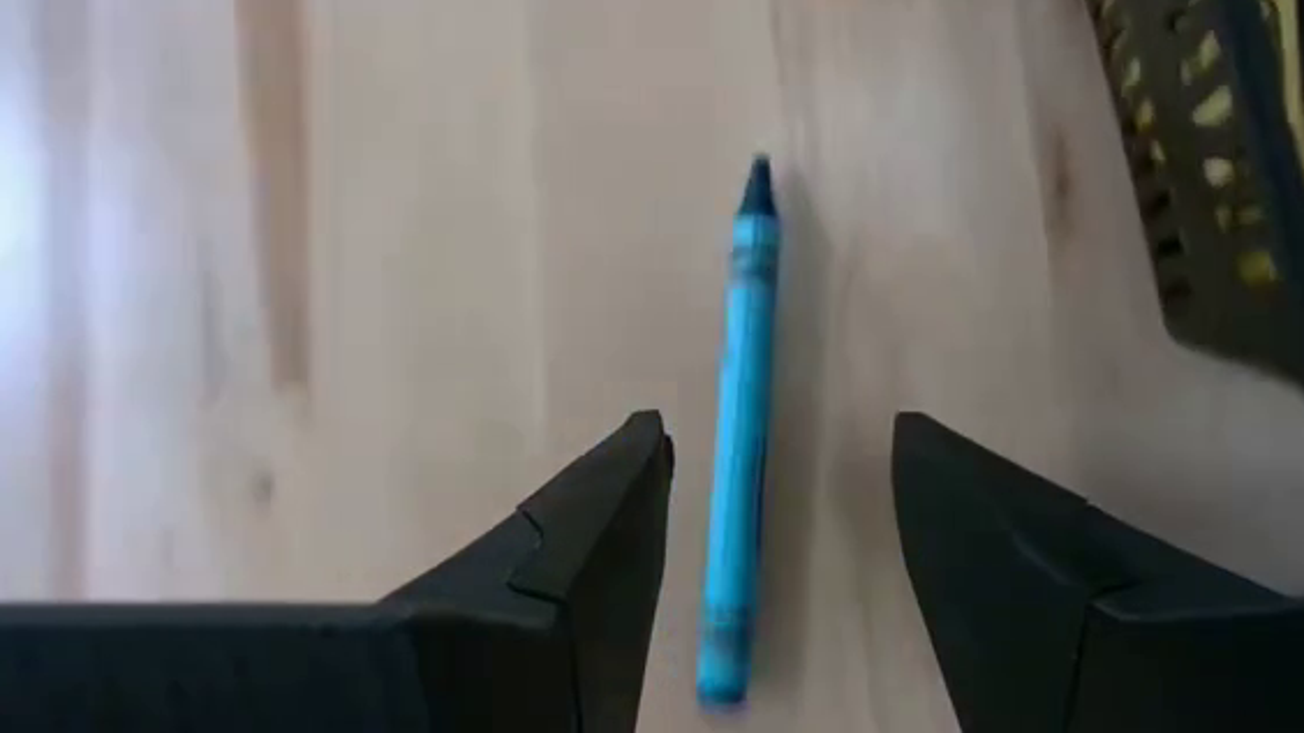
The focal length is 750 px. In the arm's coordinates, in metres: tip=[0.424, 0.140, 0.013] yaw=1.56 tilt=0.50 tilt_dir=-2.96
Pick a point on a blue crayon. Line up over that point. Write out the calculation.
Blue crayon: at (738, 433)
Spot straight below the gripper: (790, 450)
Offset right in the image ≈ -0.008 m
Offset up in the image ≈ 0.003 m
Image right, in the arm's axes = (cos(yaw), sin(yaw)) = (cos(1.56), sin(1.56)) = (0.011, 1.000)
Image up, in the arm's axes = (-sin(yaw), cos(yaw)) = (-1.000, 0.011)
Move = offset right * image right + offset up * image up = -0.008 * (0.011, 1.000) + 0.003 * (-1.000, 0.011) = (-0.003, -0.008) m
Target = tip + move = (0.424, 0.140) + (-0.003, -0.008) = (0.421, 0.132) m
Distance to move = sqrt((-0.003)^2 + (-0.008)^2) = 0.009 m
Already lined up (within 0.02 m)? 0.009 < 0.02, so yes
